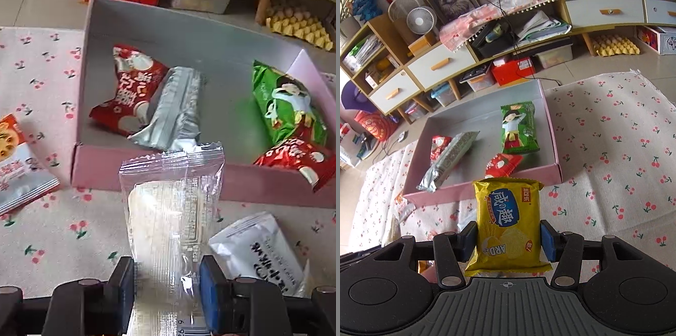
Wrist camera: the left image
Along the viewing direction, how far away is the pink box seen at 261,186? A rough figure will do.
27cm
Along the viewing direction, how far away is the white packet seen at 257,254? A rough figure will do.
25cm
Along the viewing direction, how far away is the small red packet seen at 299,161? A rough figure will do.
27cm
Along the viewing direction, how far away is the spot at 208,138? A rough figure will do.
32cm
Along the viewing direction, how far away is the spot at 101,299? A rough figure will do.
10cm
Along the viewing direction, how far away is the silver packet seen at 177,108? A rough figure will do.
26cm
